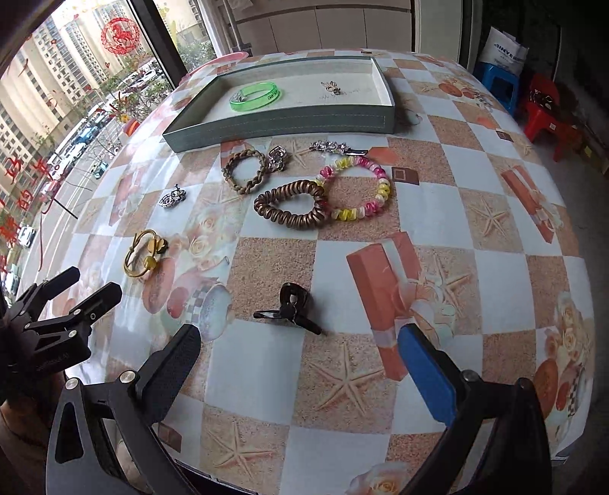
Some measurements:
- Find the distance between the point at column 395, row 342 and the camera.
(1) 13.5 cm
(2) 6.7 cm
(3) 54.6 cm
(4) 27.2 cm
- 1
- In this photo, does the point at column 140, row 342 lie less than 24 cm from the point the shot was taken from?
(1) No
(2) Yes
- 2
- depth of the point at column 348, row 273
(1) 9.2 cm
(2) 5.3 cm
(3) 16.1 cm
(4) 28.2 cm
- 3
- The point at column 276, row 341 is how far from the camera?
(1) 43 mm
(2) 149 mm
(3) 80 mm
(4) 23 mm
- 2
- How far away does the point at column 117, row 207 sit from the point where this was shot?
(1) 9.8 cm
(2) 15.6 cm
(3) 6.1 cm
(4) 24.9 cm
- 4
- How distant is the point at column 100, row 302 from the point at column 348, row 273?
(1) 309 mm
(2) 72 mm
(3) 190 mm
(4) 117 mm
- 3
